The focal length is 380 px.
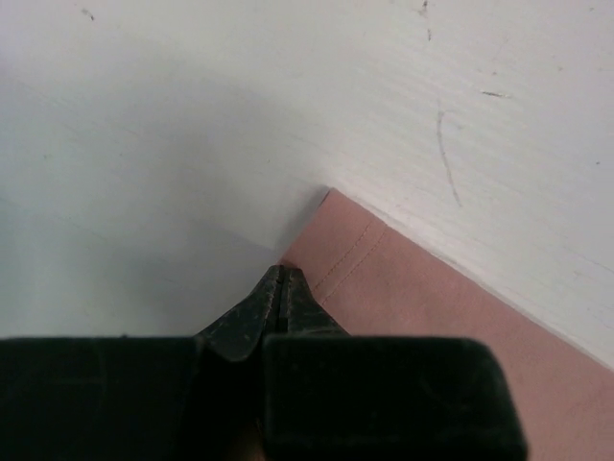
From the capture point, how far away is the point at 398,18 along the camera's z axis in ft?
0.494

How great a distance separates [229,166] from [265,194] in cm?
1.8

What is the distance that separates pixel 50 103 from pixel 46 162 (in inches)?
0.92

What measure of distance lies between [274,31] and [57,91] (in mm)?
89

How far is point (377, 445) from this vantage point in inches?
1.16

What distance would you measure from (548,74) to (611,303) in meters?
0.104

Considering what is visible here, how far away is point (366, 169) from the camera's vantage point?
155 mm

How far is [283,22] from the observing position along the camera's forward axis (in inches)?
5.84

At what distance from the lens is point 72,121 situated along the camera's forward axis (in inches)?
5.82

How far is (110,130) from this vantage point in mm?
149

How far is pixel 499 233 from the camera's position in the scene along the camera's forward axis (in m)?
0.160

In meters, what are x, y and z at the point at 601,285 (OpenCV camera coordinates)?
(0.133, 0.023, 0.165)

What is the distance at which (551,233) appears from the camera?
0.162 metres

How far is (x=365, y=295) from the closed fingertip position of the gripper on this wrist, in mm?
34

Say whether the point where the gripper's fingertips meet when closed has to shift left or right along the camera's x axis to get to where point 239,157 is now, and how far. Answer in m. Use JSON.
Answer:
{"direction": "left", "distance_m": 0.019}

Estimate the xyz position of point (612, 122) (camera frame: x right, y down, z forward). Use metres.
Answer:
(0.133, -0.047, 0.159)

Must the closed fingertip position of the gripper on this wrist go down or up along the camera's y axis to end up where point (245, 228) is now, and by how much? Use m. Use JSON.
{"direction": "up", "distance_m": 0.019}

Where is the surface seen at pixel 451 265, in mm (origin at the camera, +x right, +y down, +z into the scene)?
(65, 13, 160)

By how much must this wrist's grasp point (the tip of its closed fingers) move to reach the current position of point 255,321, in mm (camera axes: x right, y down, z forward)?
(-5, 4, -58)

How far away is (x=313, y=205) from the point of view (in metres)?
0.154

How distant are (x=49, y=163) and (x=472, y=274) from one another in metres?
0.181

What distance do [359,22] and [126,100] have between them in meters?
0.098
